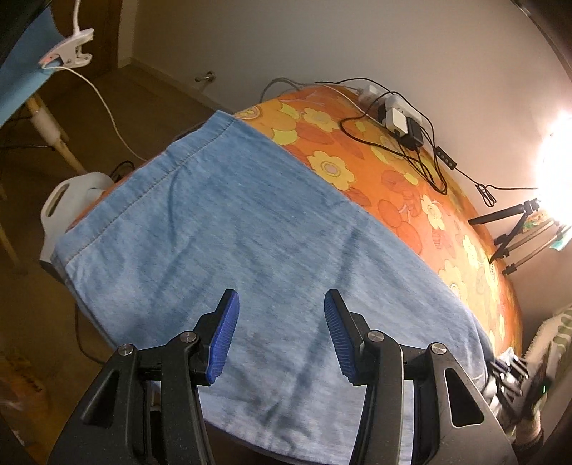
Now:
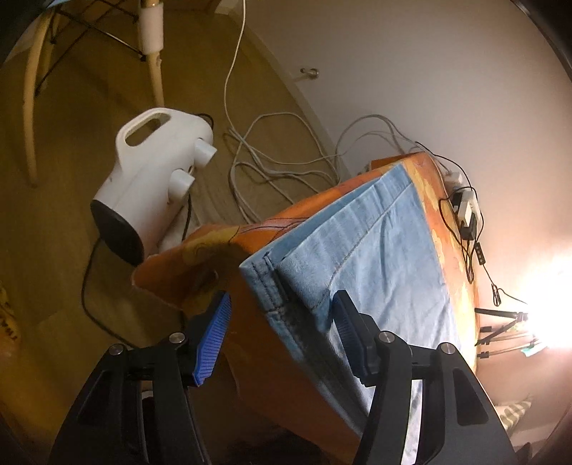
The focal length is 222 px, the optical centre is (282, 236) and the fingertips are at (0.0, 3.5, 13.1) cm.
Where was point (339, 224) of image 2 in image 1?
[107, 204]
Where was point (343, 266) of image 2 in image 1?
[104, 233]
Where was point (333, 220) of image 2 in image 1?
[102, 203]
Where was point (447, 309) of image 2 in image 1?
[366, 233]
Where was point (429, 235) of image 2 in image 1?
[294, 157]
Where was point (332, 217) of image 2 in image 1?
[102, 202]
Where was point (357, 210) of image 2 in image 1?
[132, 183]
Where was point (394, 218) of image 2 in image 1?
[196, 165]
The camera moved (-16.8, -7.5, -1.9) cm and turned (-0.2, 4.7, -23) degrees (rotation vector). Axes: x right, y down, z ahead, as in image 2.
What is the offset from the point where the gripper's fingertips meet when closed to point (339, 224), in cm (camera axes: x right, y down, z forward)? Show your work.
Same point in image 1: (107, 204)
Lens distortion: too large to triangulate
Depth by eye ≈ 14.4 cm
Right of the camera = (x - centre x) × depth / focal length = (339 - 282) × 14.4 / 222 = 3.7 cm
Down from the camera = (y - centre y) × depth / focal length = (224 - 236) × 14.4 / 222 = -0.8 cm
From the fingertips = (right, down, depth) - fingertips = (3.7, -0.8, 14.4) - (0.0, 3.5, 13.1) = (3.7, -4.3, 1.3) cm
Would the fingertips close on that exact spot? no
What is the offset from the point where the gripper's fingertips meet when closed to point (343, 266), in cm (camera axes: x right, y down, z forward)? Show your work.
Same point in image 1: (104, 233)
Lens distortion: too large to triangulate
Depth by eye ≈ 13.4 cm
Right of the camera = (x - centre x) × depth / focal length = (343 - 282) × 13.4 / 222 = 3.7 cm
Down from the camera = (y - centre y) × depth / focal length = (266 - 236) × 13.4 / 222 = 1.8 cm
From the fingertips = (right, down, depth) - fingertips = (3.7, 1.8, 13.4) - (0.0, 3.5, 13.1) = (3.7, -1.7, 0.3) cm
Would the fingertips close on that exact spot? maybe
